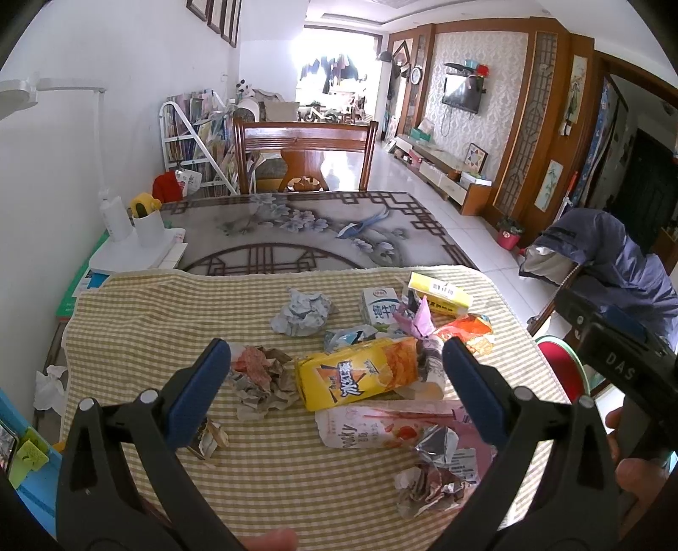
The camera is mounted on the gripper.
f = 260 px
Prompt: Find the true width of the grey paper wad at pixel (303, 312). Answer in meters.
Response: around 0.061 m

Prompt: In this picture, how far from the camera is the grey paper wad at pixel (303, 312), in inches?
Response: around 13.1 in

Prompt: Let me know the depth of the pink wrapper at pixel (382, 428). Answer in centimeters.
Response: around 22.6 cm

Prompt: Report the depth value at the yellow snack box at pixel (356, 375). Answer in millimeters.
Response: around 253 mm

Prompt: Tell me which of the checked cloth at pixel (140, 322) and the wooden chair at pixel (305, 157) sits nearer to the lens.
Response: the checked cloth

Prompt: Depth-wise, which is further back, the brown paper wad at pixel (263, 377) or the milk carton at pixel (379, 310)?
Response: the milk carton

